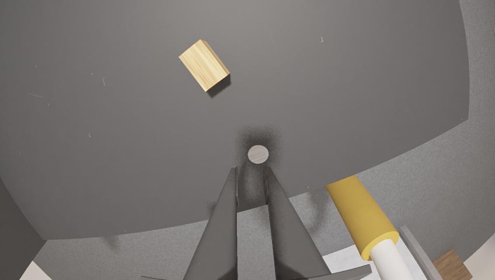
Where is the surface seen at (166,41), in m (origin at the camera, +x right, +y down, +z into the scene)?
(-0.088, -0.107, 0.196)

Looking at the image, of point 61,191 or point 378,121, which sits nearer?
point 378,121

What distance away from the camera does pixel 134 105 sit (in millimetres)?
223

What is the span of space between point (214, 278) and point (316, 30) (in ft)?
0.765

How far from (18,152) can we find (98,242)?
1510 mm

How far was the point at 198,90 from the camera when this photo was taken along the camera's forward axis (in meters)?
0.218

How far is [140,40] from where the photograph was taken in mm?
194

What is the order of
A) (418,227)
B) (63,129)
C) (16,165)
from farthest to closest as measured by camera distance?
(418,227) > (16,165) > (63,129)

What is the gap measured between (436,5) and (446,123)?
191mm

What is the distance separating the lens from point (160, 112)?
0.227 m

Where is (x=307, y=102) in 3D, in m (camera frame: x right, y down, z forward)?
(0.068, -0.042, 0.225)

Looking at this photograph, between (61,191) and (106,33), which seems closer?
(106,33)

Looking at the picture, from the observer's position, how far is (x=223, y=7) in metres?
0.184

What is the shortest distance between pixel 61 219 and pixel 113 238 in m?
1.219

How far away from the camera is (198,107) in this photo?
0.226 metres

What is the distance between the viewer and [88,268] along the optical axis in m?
1.486

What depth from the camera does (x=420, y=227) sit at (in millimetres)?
1258
